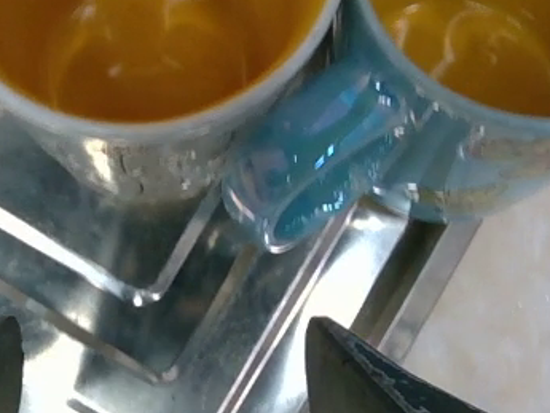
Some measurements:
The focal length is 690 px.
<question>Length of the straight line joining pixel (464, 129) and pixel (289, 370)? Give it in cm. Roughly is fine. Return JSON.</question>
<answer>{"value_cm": 13}</answer>
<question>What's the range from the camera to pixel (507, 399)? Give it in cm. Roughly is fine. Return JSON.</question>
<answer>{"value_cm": 26}</answer>
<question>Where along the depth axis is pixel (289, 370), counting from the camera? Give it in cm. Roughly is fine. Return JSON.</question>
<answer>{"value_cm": 25}</answer>
